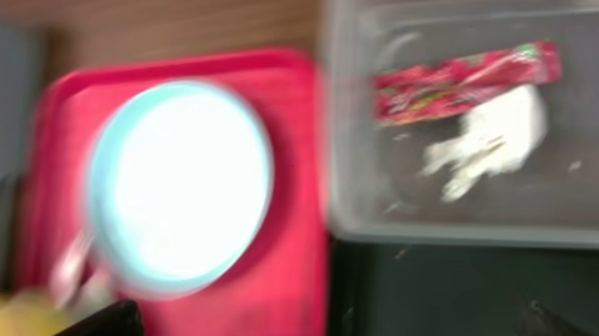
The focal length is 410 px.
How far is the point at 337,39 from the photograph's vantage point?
0.803ft

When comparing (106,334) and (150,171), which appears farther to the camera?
(150,171)

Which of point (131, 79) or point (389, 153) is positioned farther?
point (131, 79)

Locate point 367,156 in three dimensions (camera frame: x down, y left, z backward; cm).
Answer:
(-0.9, -5.5, -32.5)

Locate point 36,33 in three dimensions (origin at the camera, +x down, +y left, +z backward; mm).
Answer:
(-147, 285, -460)

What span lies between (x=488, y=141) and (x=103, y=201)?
0.338 metres

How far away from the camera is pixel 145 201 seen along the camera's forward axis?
38.4cm

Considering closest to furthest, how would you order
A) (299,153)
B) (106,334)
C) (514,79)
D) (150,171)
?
1. (106,334)
2. (514,79)
3. (299,153)
4. (150,171)

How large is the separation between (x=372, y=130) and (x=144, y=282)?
235mm

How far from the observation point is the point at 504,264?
0.286 m

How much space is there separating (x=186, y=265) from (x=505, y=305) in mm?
259

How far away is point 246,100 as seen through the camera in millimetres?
371

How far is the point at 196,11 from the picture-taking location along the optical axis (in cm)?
40.6

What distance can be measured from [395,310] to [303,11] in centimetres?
26.9

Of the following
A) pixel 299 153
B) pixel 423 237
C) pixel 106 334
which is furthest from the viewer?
pixel 299 153

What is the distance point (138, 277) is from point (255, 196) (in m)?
0.130

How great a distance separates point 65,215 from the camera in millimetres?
415

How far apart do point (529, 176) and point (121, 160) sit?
0.354 meters

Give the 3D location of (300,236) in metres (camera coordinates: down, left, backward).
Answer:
(0.057, -0.002, -0.337)

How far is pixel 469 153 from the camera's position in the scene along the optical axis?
0.281 metres

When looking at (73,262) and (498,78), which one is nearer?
(498,78)

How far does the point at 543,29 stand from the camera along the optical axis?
299mm

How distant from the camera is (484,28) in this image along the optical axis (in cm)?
31.3
